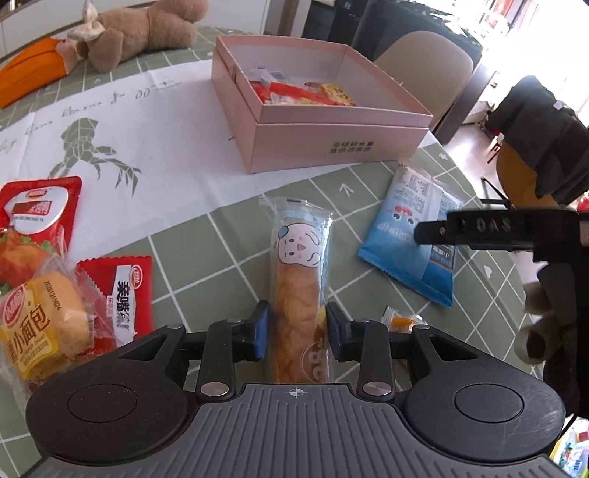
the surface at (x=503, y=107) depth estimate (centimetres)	109.3
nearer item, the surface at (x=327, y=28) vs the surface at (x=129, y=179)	surface at (x=129, y=179)
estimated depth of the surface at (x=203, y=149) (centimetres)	23.6
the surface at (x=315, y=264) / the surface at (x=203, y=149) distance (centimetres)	16.7
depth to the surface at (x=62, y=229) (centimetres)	14.9
